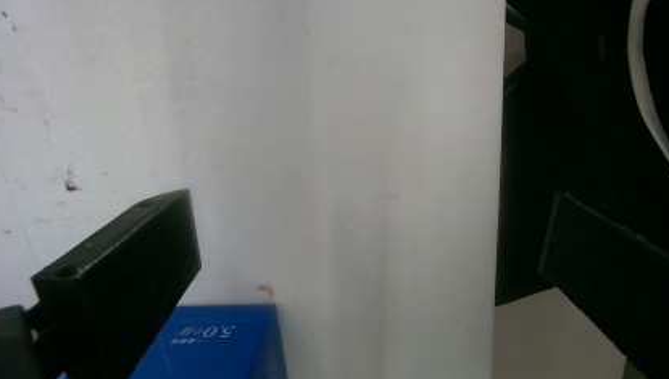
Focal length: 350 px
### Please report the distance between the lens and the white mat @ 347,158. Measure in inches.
7.9 inches

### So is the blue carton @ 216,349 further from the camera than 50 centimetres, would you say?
No

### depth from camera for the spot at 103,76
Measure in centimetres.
19.5 centimetres

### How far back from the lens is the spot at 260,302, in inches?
9.0 inches

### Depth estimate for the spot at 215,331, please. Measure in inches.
8.0 inches

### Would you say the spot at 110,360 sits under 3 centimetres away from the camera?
No

